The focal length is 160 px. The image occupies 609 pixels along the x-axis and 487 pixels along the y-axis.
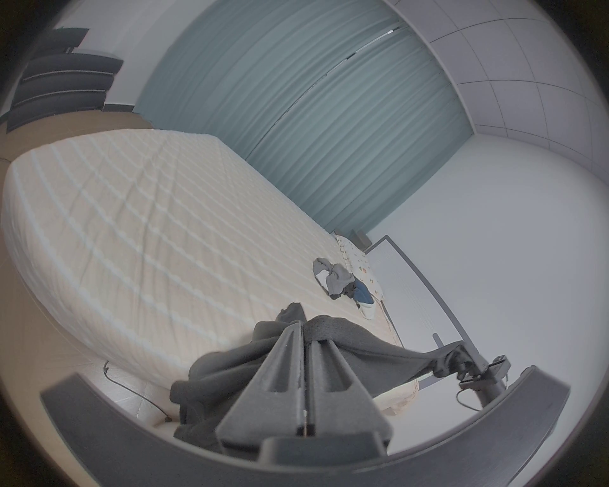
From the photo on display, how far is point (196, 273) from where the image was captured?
0.35 meters

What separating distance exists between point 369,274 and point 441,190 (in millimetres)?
1354

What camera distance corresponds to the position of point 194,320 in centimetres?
27.2

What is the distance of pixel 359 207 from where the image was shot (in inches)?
75.72

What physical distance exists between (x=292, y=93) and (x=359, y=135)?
78.3 centimetres

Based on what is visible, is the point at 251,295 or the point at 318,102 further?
the point at 318,102

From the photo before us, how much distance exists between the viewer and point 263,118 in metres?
1.33

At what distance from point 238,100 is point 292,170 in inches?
35.59

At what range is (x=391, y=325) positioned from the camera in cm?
112.6

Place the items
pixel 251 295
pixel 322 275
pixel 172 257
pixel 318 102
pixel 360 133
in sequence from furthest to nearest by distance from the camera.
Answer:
pixel 360 133 > pixel 318 102 > pixel 322 275 > pixel 251 295 > pixel 172 257

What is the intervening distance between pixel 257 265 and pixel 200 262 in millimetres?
199

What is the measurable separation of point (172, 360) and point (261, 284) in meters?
0.32

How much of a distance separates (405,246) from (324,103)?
1640 millimetres

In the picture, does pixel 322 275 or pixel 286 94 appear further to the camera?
pixel 286 94

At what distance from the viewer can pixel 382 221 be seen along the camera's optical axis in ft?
6.64

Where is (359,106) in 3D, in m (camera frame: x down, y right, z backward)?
(-1.374, 0.560, -1.307)

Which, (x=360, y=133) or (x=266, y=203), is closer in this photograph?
(x=266, y=203)

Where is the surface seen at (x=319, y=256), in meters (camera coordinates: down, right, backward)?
(0.082, 0.096, -1.033)

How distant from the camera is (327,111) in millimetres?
1332

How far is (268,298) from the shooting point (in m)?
0.48

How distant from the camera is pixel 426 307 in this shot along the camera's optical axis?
39.86 inches

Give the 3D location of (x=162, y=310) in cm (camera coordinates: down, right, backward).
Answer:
(12.5, -26.4, -23.4)

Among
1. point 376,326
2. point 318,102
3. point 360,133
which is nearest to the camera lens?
point 376,326
